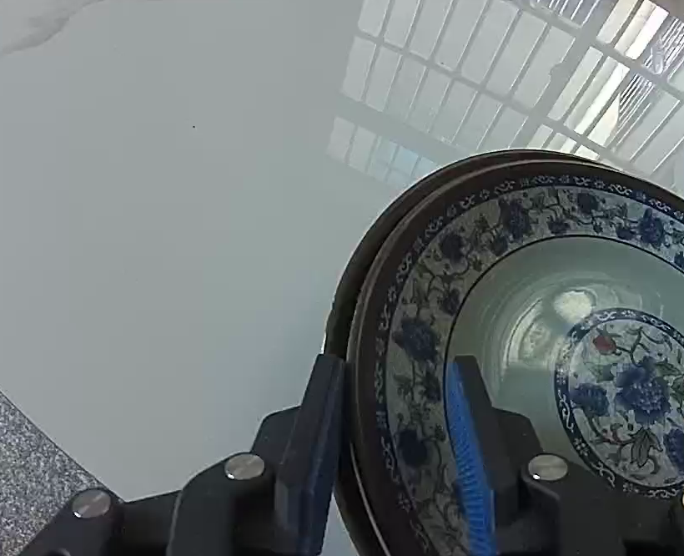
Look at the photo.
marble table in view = Yes.
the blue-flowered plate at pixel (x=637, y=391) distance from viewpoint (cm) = 15.0
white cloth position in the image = Not in this picture.
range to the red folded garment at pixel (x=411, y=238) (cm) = Can't see any red folded garment.
